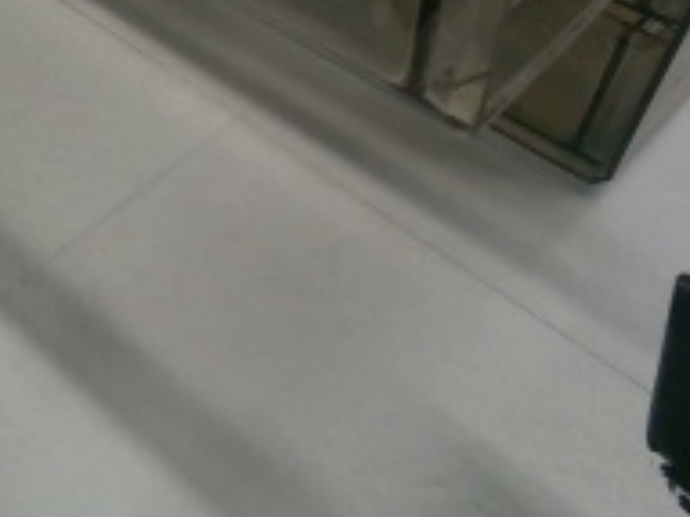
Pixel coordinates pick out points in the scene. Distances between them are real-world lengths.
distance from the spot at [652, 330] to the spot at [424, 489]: 5.3 cm
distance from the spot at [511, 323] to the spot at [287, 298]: 4.1 cm
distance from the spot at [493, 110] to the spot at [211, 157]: 9.6 cm
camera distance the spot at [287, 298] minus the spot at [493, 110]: 6.7 cm
